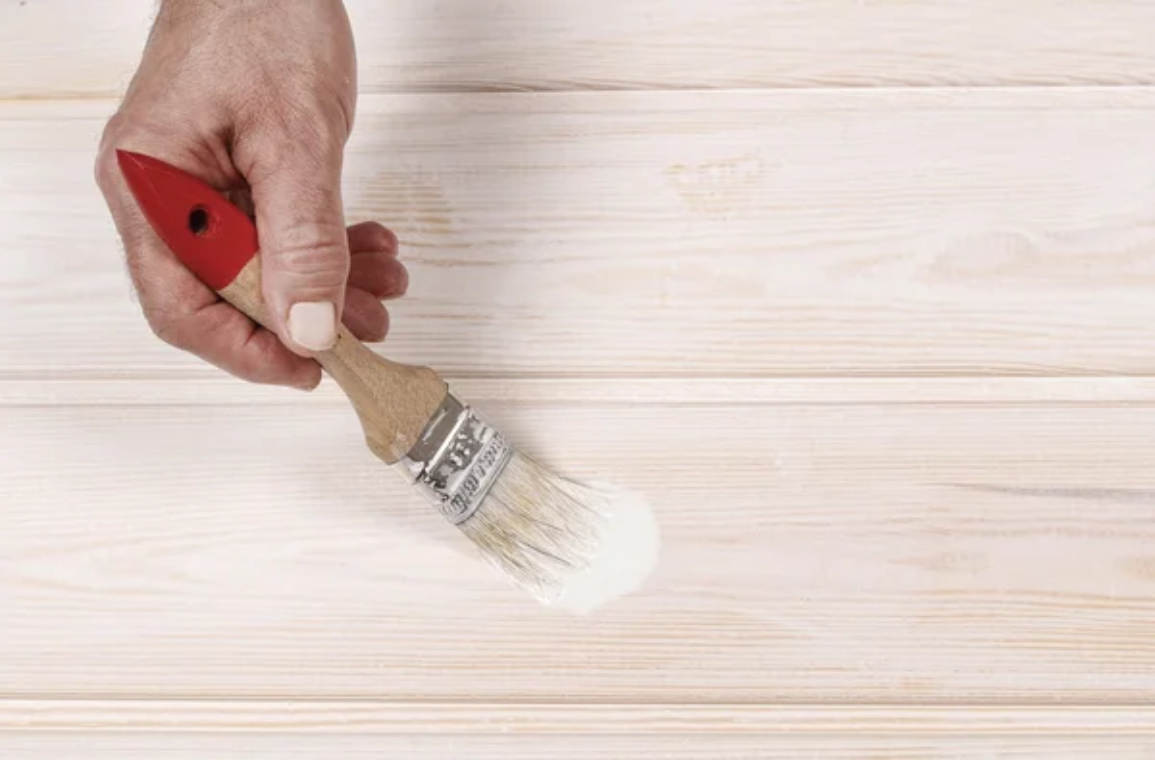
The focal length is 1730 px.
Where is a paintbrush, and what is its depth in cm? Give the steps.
Location: (399, 405)
Edges: (118, 154), (618, 582)
Apparent span = sqrt((618 - 118)^2 + (582 - 154)^2) = 658 px
Real span ≈ 19.5 cm
Distance = focal length * real span / apparent span = 1730 * 19.5 / 658 = 51.3 cm
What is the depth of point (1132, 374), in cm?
55.9
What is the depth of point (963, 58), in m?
0.579
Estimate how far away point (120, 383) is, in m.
0.564
